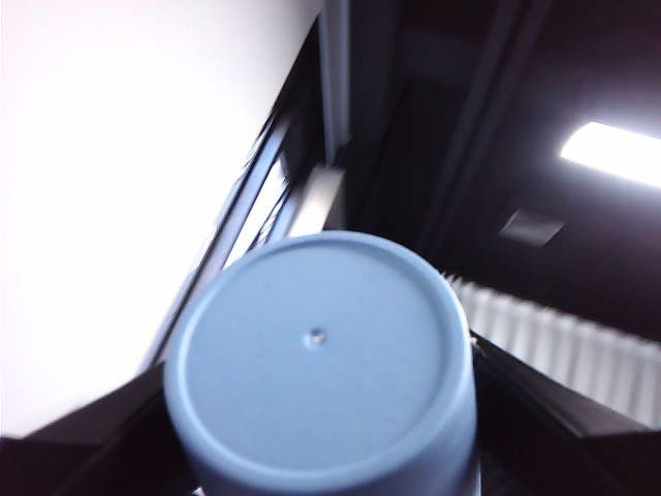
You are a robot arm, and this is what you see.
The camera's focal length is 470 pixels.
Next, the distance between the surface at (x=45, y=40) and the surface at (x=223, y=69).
Approx. 0.657 meters.
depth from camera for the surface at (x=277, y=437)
Approx. 0.079 meters.
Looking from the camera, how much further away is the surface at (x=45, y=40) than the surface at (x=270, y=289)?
Approx. 0.680 meters.
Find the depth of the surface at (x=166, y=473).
Approx. 0.098 meters.
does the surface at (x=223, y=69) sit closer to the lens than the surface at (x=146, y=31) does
No.
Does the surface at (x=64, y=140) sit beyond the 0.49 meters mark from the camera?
Yes.
